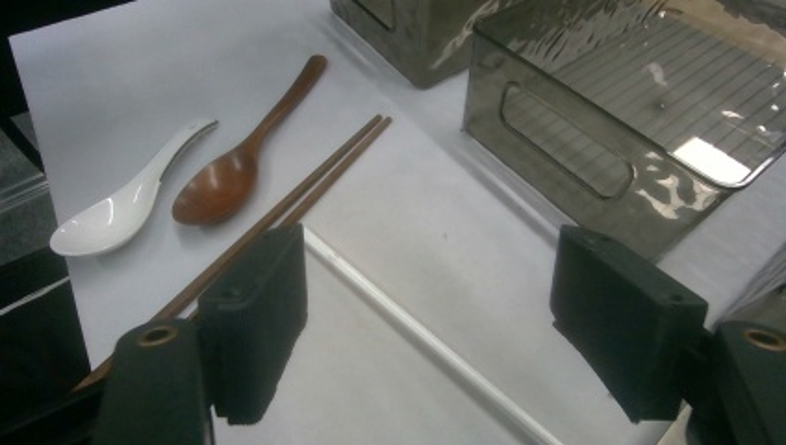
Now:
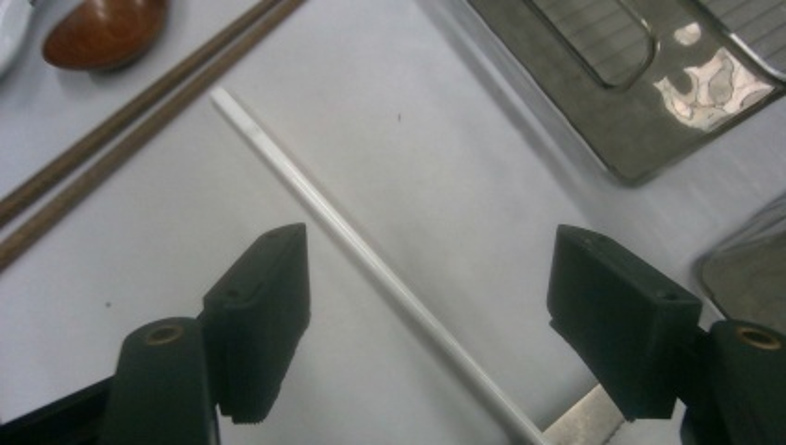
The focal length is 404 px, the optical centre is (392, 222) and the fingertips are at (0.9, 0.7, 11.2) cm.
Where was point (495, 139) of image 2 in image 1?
[524, 245]
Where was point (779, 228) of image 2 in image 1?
[767, 289]
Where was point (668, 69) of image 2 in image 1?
[645, 182]
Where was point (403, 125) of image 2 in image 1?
[449, 242]
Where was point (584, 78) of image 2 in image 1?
[583, 192]
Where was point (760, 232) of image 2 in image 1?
[755, 295]
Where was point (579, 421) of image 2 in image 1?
out of view
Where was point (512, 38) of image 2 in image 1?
[521, 168]
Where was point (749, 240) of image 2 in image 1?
[749, 302]
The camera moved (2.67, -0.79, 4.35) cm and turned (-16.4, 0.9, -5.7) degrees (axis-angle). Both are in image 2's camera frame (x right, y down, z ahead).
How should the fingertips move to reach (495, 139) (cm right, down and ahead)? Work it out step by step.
In image 1: (524, 245)
Lens distortion: small
Corrected for the turn = (524, 245) rotated by (16.4, -0.9, 5.7) degrees = (522, 141)
Parallax in x = 522 - 495 = 27 px
Pixels from centre = 522 - 392 = 130 px
Depth = (focal length · move right - pixels from centre · move ahead) / parallax = (404 · 2.67 - 130 · 4.35) / 27 = (1078.68 - 565.5) / 27 = 513.18 / 27 = 19.0 cm
Right of the camera = (x - centre x) · depth / focal length = (495 - 392) · 19.0 / 404 = 4.8 cm
Down from the camera = (y - centre y) · depth / focal length = (139 - 222) · 19.0 / 404 = -3.9 cm
Offset = (right, down, depth) - fingertips = (4.8, -3.9, 19.0) - (0.9, 0.7, 11.2) = (3.9, -4.6, 7.8) cm
Between the fingers? no
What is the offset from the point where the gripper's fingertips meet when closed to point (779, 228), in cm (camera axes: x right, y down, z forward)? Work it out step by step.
In image 1: (767, 289)
Lens distortion: small
Corrected for the turn = (767, 289) rotated by (16.4, -0.9, 5.7) degrees = (746, 208)
Parallax in x = 746 - 779 = -33 px
Pixels from centre = 746 - 392 = 354 px
Depth = (focal length · move right - pixels from centre · move ahead) / parallax = (404 · 2.67 - 354 · 4.35) / (-33) = (1078.68 - 1539.9) / (-33) = -461.22 / (-33) = 14.0 cm
Right of the camera = (x - centre x) · depth / focal length = (779 - 392) · 14.0 / 404 = 13.4 cm
Down from the camera = (y - centre y) · depth / focal length = (228 - 222) · 14.0 / 404 = 0.2 cm
Offset = (right, down, depth) - fingertips = (13.4, 0.2, 14.0) - (0.9, 0.7, 11.2) = (12.5, -0.5, 2.8) cm
Between the fingers? no
